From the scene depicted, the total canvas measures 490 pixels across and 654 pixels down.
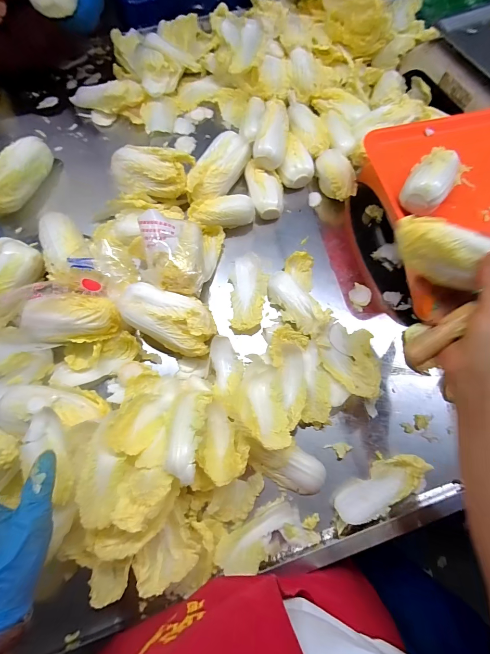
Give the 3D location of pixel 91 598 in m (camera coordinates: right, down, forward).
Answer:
(-0.154, 0.271, 0.307)

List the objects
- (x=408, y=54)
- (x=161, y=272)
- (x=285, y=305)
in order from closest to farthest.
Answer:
(x=161, y=272) < (x=285, y=305) < (x=408, y=54)

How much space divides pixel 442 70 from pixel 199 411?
0.740m

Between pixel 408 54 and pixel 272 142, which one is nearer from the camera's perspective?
pixel 272 142

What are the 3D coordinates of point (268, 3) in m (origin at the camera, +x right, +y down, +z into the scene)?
(0.048, -0.669, 0.636)

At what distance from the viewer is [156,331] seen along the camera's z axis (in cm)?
42.6

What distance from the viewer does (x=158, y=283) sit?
0.432 meters

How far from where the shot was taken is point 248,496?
0.396 metres

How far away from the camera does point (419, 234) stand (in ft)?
0.964

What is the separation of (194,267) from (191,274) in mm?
11

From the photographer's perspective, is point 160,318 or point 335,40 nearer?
point 160,318

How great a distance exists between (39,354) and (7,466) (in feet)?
0.501

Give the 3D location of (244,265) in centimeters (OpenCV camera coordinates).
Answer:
(-0.1, -10.2, 50.7)

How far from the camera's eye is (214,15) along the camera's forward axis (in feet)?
2.195

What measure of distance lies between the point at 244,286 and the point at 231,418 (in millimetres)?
209

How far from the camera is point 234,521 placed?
38.6 cm

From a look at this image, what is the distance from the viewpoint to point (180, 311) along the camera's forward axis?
0.424 m

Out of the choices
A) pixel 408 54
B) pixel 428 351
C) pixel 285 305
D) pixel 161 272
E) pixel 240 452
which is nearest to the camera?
pixel 428 351

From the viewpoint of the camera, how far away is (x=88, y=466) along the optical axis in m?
0.335

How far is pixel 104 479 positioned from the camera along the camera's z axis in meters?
0.344

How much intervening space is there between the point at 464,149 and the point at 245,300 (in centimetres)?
38.9

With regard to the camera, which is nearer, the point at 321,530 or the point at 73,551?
the point at 73,551

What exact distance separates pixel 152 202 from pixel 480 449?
0.559 metres
